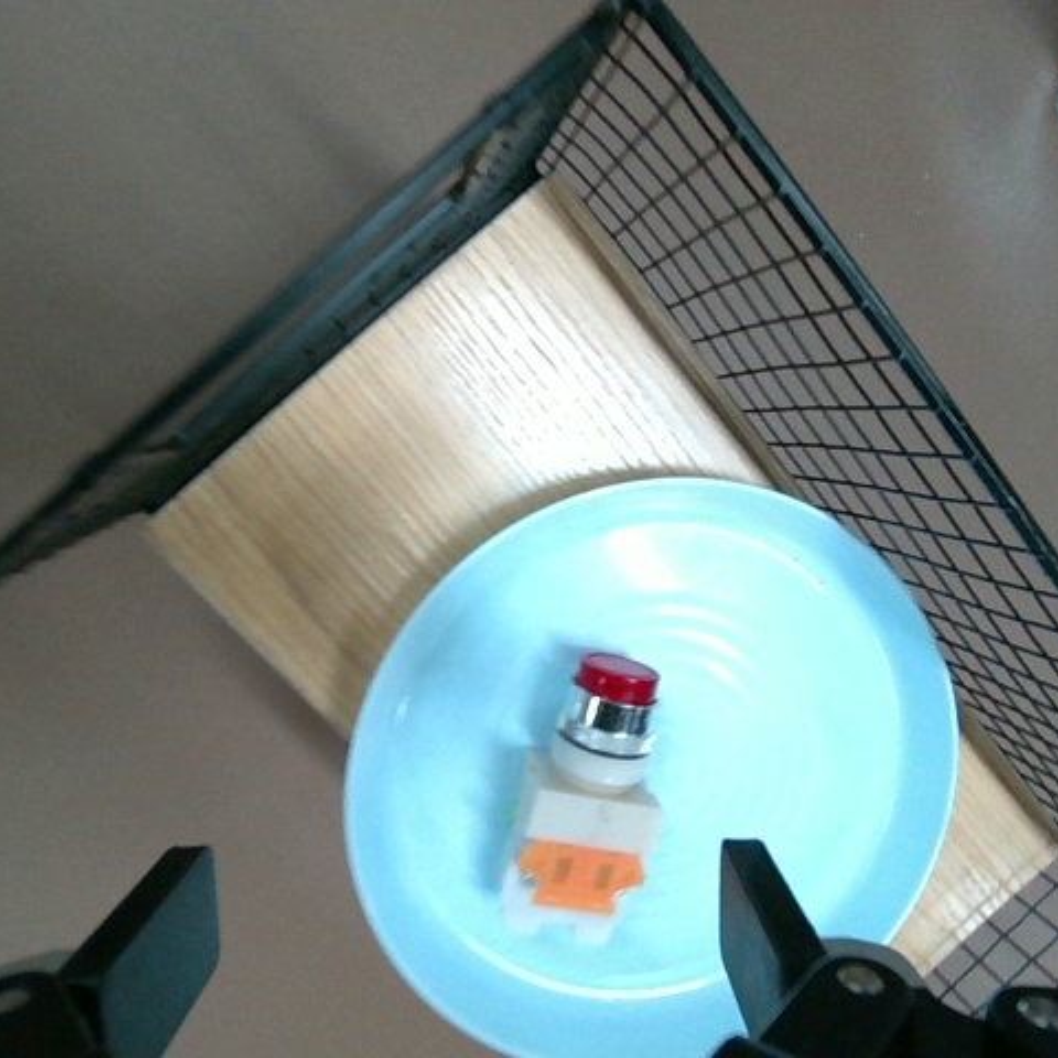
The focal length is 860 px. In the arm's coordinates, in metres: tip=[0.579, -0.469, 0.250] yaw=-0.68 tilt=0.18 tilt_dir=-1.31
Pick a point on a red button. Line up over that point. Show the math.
Red button: at (616, 677)
Spot straight below the gripper: (448, 702)
Gap right in the picture ≈ 0.045 m
Gap up in the picture ≈ 0.009 m
Picture right, in the arm's axes = (cos(yaw), sin(yaw)) = (cos(-0.68), sin(-0.68)) = (0.778, -0.629)
Picture up, in the arm's axes = (-sin(yaw), cos(yaw)) = (0.629, 0.778)
Move = gap right × picture right + gap up × picture up = 0.045 × (0.778, -0.629) + 0.009 × (0.629, 0.778) = (0.041, -0.021) m
New position = tip + move = (0.579, -0.469) + (0.041, -0.021) = (0.620, -0.490) m
Length of the move = √(0.041² + (-0.021)²) = 0.046 m
Lined up to begin with (within 0.02 m)? 0.046 ≥ 0.02, so no
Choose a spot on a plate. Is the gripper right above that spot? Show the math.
Plate: at (807, 710)
Spot straight below the gripper: (448, 702)
Gap right in the picture ≈ 0.111 m
Gap up in the picture ≈ -0.013 m
Picture right, in the arm's axes = (cos(yaw), sin(yaw)) = (cos(-0.68), sin(-0.68)) = (0.778, -0.629)
Picture up, in the arm's axes = (-sin(yaw), cos(yaw)) = (0.629, 0.778)
Move = gap right × picture right + gap up × picture up = 0.111 × (0.778, -0.629) + (-0.013) × (0.629, 0.778) = (0.078, -0.080) m
New position = tip + move = (0.579, -0.469) + (0.078, -0.080) = (0.657, -0.549) m
Length of the move = √(0.078² + (-0.080)²) = 0.112 m
Lined up (within 0.02 m)? 0.112 ≥ 0.02, so no
